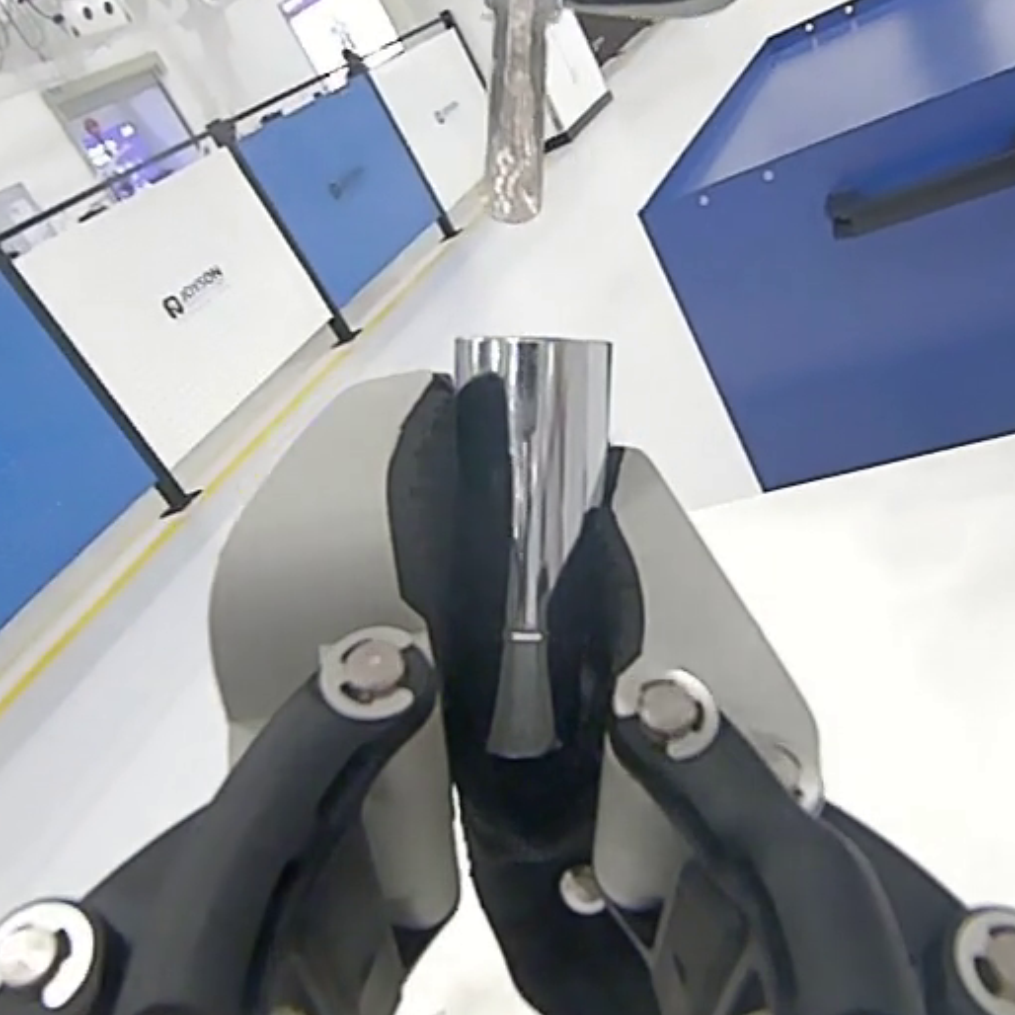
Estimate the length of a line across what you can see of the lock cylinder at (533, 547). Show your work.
True size: about 4.9 cm
Edges: (533, 338), (533, 757)
Size in the image = 757 - 338 = 419 px
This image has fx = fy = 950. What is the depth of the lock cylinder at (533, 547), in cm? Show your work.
Depth = focal length * true size / size in the image = 950 * 4.9 / 419 = 11.1 cm
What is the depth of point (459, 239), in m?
5.462
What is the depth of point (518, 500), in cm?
11.0
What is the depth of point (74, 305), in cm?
347.2
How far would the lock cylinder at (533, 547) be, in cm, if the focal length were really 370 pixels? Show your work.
Depth = focal length * true size / size in the image = 370 * 4.9 / 419 = 4.3 cm
